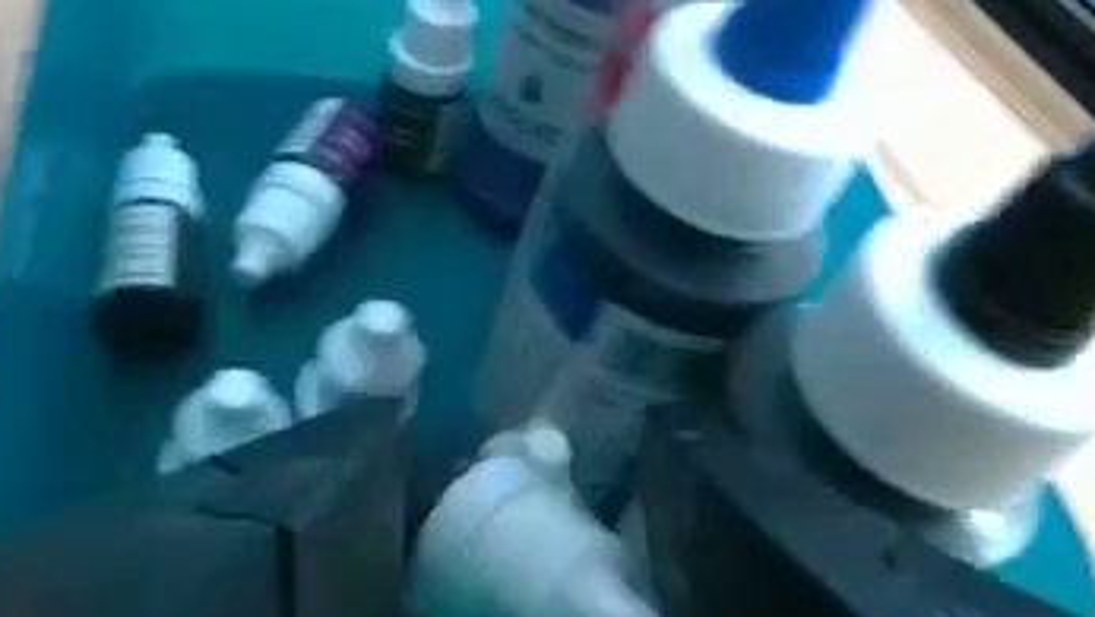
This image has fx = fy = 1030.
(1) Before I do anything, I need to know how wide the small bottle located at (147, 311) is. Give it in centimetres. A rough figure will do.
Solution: 2 cm
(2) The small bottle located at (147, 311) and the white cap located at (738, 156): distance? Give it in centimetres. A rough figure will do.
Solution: 11 cm
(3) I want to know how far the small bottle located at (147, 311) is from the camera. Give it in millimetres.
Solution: 180 mm
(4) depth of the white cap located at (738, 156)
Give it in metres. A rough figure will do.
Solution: 0.11 m
